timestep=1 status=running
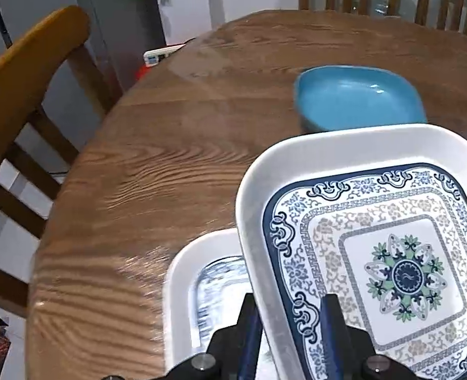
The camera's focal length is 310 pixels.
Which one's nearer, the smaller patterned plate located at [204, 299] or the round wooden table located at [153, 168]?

smaller patterned plate

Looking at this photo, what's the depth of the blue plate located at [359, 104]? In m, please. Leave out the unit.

0.295

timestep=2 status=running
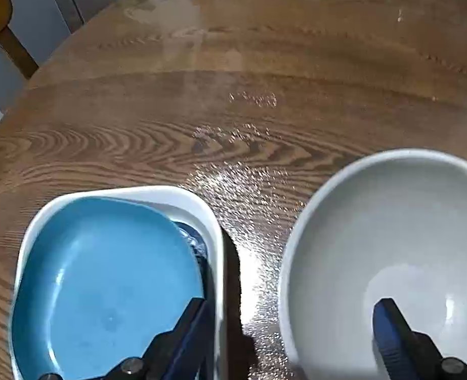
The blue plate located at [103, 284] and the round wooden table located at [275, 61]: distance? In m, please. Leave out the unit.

0.215

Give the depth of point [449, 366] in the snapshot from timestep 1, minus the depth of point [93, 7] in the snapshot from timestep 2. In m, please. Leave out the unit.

-0.821

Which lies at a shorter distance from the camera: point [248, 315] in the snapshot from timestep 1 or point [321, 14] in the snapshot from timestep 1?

point [248, 315] in the snapshot from timestep 1

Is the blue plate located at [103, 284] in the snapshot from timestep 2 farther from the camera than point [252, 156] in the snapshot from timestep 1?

No.

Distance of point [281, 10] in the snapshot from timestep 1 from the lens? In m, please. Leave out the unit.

0.517

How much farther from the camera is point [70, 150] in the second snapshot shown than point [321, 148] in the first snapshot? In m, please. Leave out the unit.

0.101

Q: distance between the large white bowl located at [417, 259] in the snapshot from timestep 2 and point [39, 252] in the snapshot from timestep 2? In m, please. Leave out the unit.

0.227

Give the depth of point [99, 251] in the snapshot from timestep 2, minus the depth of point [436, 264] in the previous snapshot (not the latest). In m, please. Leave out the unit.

0.059

